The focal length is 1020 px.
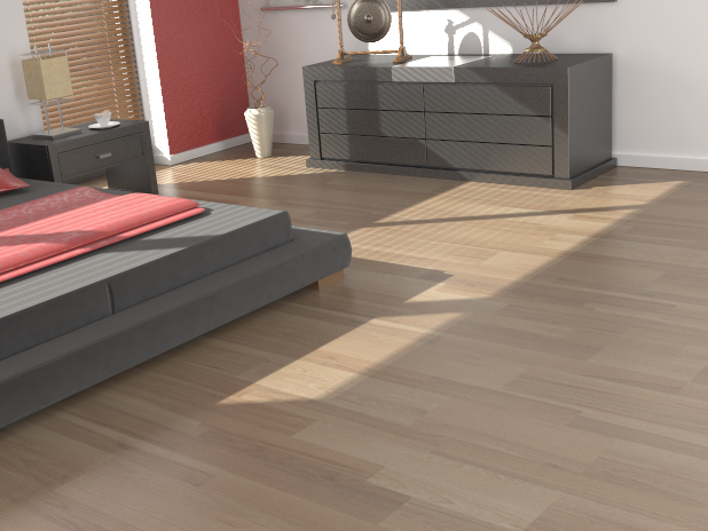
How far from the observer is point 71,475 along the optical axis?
2.68 metres

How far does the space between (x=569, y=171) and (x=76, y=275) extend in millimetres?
2757

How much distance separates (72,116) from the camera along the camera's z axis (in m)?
6.19

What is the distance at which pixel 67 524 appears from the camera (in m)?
2.44

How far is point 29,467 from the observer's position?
274 centimetres

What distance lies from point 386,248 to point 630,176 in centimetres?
161

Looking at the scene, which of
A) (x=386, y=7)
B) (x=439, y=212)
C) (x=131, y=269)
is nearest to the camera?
(x=131, y=269)

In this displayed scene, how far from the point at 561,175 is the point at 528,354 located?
2.15 m

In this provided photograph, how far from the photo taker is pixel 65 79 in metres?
5.43

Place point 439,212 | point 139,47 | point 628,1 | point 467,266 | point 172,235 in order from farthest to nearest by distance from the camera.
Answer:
point 139,47, point 628,1, point 439,212, point 467,266, point 172,235

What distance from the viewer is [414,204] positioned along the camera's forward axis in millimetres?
5158

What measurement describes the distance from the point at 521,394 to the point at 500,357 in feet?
0.91

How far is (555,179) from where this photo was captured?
522cm

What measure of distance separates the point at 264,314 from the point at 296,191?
1940 mm

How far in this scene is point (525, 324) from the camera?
3492 millimetres

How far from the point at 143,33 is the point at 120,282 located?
11.5 ft

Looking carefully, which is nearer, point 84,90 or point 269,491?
point 269,491

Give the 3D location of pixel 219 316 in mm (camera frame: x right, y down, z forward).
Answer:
(-470, 178, 3523)

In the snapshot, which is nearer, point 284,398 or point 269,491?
point 269,491

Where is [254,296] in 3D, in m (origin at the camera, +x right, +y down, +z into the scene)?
(-0.36, 0.11, 3.65)

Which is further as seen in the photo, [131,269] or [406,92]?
[406,92]

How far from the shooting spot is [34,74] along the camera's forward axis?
17.6 ft

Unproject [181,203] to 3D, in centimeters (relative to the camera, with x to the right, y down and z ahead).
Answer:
(-69, -25, 405)
